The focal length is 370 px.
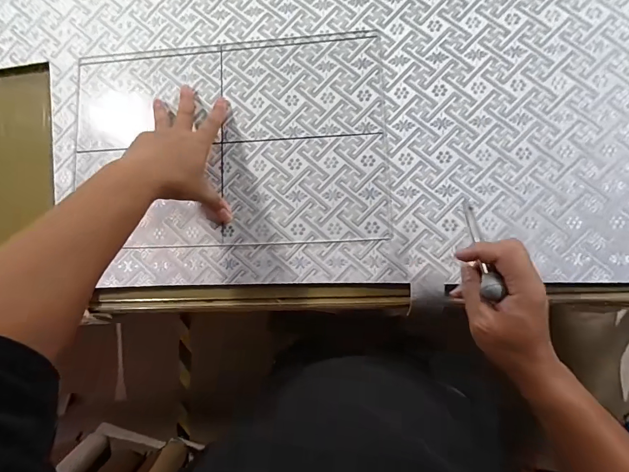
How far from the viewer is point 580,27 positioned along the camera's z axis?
43.9 centimetres

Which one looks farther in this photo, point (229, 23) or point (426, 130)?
point (229, 23)

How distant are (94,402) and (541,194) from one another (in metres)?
1.646

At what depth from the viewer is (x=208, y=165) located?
48.0 cm

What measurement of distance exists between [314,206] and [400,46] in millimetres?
229

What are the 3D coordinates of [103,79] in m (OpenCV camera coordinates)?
(-0.294, -0.218, 0.509)

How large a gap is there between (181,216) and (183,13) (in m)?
0.282

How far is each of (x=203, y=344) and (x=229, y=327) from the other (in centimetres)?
13.0

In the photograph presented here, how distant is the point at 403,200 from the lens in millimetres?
448

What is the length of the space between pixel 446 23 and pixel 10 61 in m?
0.615

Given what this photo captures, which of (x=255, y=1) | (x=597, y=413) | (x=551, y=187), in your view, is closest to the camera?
(x=597, y=413)

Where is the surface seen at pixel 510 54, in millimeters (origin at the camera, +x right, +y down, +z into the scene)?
(238, -220, 444)

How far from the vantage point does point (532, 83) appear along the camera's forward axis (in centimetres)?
44.1

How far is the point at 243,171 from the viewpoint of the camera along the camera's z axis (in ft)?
1.562

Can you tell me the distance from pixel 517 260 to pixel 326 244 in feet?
0.696

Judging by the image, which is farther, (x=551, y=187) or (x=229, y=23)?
(x=229, y=23)

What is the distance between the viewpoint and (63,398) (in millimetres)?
1362

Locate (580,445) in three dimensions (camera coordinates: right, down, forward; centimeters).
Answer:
(23.4, 18.5, 32.3)

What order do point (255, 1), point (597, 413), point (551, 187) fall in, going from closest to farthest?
point (597, 413)
point (551, 187)
point (255, 1)

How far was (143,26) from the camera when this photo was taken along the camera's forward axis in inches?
20.11

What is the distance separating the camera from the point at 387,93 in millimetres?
459

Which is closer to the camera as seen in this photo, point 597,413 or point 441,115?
point 597,413

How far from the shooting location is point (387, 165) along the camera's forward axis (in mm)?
453
